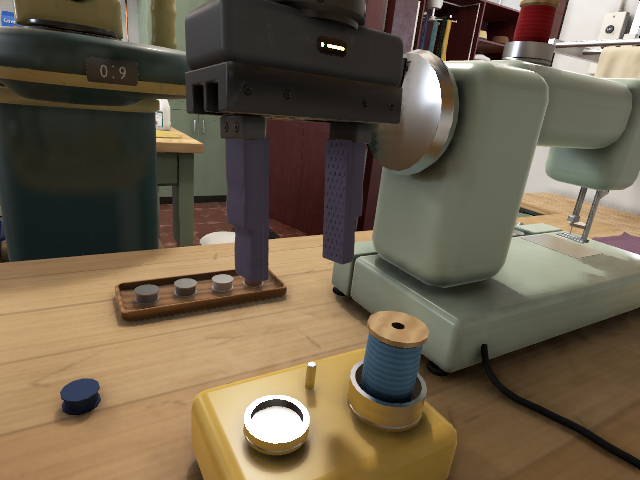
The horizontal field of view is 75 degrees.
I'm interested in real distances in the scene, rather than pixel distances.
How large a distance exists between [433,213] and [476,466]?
203mm

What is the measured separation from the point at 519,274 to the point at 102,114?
706 mm

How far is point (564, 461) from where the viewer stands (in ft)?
0.976

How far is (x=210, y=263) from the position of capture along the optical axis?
1.843ft

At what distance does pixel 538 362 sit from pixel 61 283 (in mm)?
517

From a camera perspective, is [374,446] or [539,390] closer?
[374,446]

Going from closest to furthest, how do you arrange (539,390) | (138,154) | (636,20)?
(539,390) → (138,154) → (636,20)

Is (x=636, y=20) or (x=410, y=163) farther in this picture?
(x=636, y=20)

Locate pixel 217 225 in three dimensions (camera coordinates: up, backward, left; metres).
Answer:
(0.119, -3.418, 0.842)

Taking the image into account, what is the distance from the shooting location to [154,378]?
0.336 meters

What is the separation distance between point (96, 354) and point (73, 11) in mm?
529

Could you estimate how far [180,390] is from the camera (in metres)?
0.326

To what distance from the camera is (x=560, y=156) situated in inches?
21.74

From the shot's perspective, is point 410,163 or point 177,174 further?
point 177,174

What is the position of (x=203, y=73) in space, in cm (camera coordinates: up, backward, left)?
(7.6, -19.0, 5.3)

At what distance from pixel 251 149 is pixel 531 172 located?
6.713 ft

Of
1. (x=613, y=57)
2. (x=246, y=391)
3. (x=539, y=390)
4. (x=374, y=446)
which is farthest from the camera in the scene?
(x=613, y=57)

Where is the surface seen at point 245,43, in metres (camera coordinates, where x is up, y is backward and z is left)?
(0.082, -0.174, 0.031)

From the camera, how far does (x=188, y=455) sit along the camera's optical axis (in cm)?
27.0

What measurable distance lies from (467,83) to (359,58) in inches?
6.48

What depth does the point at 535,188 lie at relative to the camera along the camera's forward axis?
1940mm

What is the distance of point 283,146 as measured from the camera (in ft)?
11.302

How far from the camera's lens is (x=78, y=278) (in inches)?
19.02
